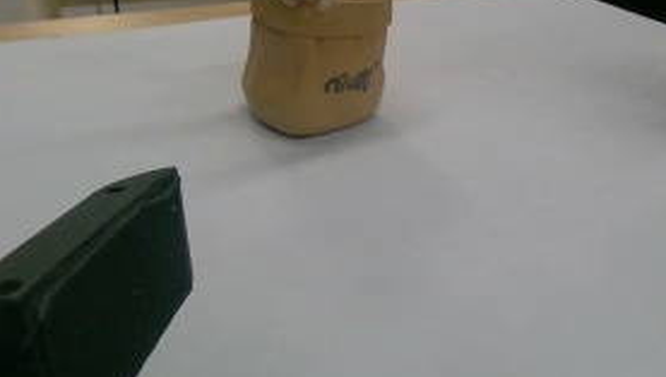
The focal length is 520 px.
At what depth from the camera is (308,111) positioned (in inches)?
11.41

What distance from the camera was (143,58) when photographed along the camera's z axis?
0.377m

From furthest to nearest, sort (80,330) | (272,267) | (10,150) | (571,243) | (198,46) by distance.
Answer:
(198,46), (10,150), (571,243), (272,267), (80,330)

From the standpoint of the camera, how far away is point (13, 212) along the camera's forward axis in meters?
0.238

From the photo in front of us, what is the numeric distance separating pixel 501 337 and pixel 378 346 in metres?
0.048

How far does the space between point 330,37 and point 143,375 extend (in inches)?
7.02

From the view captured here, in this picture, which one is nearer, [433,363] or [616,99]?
[433,363]

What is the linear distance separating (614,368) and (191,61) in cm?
32.4

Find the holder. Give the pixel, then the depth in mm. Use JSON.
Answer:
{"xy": [318, 56], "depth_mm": 275}

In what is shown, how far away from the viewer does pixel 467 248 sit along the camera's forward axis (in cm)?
23.3

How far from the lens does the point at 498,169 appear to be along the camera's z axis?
29.1cm

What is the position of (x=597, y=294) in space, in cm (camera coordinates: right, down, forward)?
(11.4, 4.6, 21.4)

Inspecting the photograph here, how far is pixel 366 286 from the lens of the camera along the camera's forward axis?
0.694 feet

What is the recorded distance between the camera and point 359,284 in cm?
21.3

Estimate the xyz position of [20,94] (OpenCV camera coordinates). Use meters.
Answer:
(-0.181, -0.055, 0.324)

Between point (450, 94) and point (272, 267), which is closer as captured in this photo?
point (272, 267)

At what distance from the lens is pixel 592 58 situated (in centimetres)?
45.2

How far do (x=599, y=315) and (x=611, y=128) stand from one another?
0.188 metres
